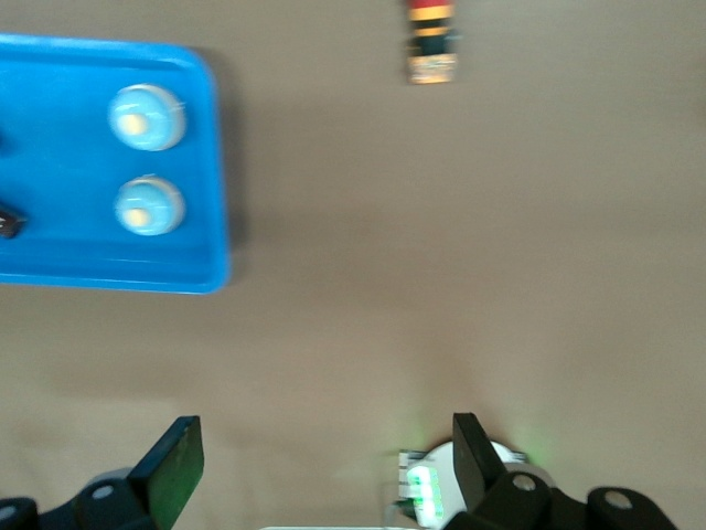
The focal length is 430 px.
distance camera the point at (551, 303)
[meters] 0.531
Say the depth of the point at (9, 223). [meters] 0.468
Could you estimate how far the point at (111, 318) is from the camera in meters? 0.557
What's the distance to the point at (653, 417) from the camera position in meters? 0.616
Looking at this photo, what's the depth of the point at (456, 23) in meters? 0.395
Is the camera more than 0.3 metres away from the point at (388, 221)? Yes
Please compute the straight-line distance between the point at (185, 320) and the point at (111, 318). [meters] 0.099
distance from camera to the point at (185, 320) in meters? 0.557
